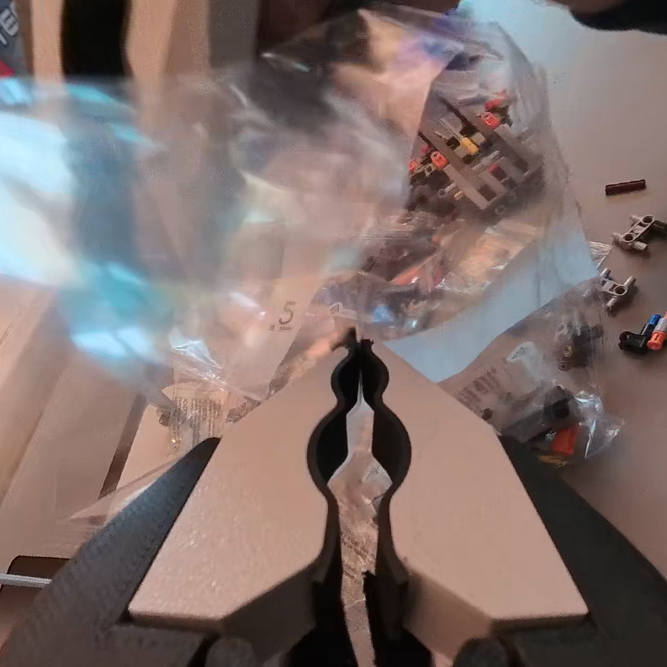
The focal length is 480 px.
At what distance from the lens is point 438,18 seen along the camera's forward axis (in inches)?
5.46

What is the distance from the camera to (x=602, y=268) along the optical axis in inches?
11.91

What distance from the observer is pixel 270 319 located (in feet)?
0.455

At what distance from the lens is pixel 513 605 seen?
0.192 ft

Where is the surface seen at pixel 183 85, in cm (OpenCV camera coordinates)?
(-2.9, -4.7, 10.4)

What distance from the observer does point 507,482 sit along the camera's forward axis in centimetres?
7.9

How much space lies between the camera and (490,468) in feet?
0.271

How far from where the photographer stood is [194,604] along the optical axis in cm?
6.2

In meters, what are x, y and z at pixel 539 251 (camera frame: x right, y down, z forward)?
(0.090, -0.033, 0.207)

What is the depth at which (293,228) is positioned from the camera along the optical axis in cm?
12.7

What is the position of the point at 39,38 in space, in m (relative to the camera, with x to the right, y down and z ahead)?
(-0.075, -0.074, 0.141)

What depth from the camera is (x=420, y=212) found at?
182 mm
